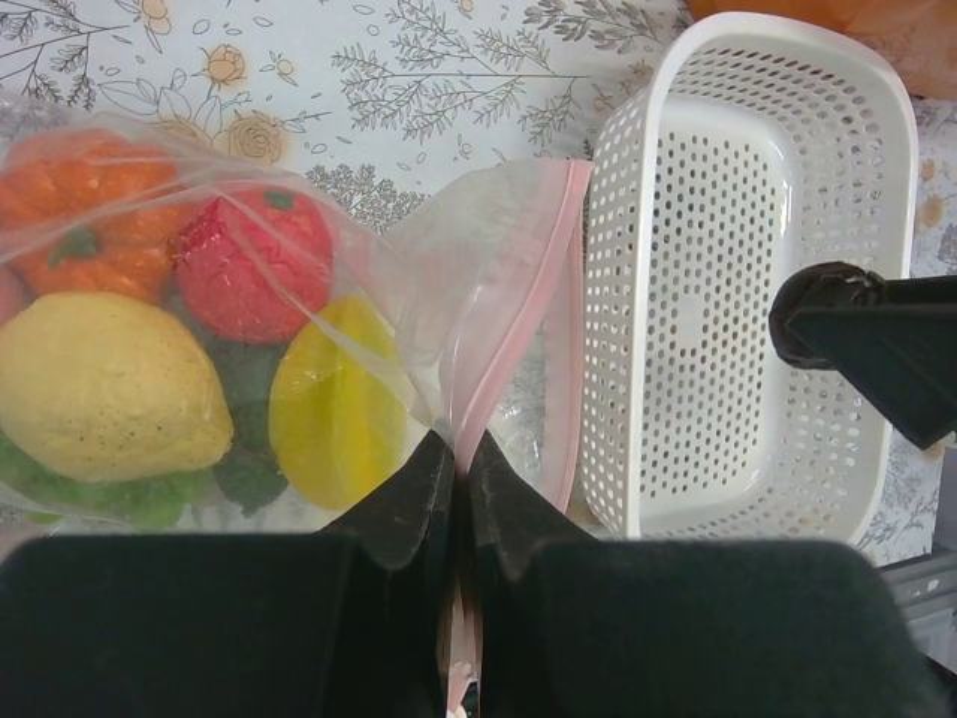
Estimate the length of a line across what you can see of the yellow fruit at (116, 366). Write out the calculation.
Real size ~ 7.2 cm
Endpoints: (116, 295), (116, 480)
Apparent size = 480 - 295 = 185 px
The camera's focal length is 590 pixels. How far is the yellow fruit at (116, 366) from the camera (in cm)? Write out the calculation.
Depth = focal length * real size / apparent size = 590 * 7.2 / 185 = 23.0 cm
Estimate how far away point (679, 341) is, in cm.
43.7
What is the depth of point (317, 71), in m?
0.317
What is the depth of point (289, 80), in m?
0.311
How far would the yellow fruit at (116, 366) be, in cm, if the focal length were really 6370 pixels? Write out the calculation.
Depth = focal length * real size / apparent size = 6370 * 7.2 / 185 = 247.9 cm
